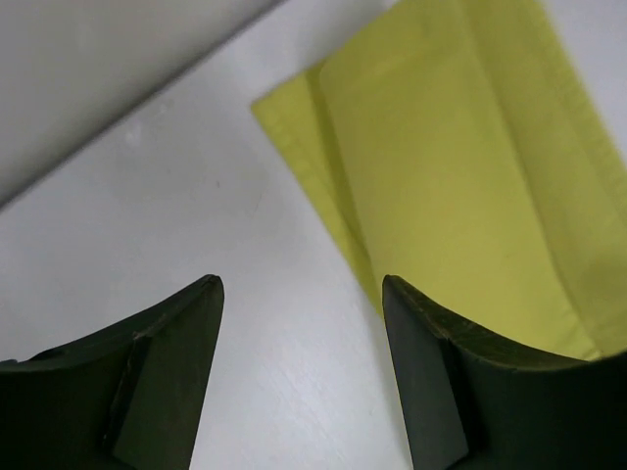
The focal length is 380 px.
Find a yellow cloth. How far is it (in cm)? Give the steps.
Position in the image: (449, 151)
Endpoints: (356, 273), (599, 121)
Size in pixels = √((599 - 356)² + (273 - 121)²) = 287 px
Actual size ≈ 18.5 cm
Depth = focal length · actual size / size in pixels = 380 · 18.5 / 287 = 24.5 cm
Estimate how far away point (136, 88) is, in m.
0.26
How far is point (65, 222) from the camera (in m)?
0.29
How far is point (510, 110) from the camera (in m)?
0.25
